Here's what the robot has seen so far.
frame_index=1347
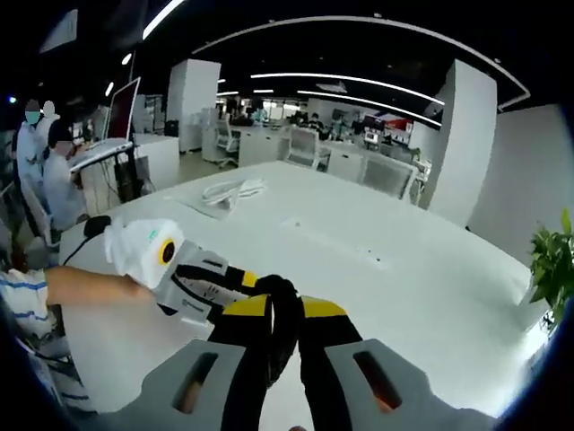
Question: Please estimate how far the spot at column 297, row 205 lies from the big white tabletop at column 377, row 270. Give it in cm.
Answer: 34.0 cm

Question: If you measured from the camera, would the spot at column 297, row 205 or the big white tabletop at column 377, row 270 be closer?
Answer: the big white tabletop at column 377, row 270

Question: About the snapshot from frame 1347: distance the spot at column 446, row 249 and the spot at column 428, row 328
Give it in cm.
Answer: 44.0 cm

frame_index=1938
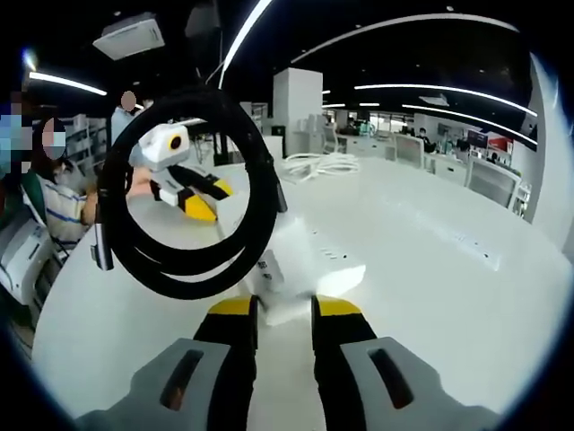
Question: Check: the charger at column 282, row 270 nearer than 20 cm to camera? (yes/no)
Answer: yes

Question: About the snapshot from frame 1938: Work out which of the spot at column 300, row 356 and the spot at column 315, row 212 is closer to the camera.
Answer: the spot at column 300, row 356

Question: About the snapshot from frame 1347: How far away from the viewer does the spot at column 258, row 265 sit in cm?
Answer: 36.1 cm

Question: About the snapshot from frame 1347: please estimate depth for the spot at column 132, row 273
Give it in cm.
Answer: 13.6 cm

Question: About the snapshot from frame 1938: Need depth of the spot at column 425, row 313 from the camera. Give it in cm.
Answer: 11.8 cm

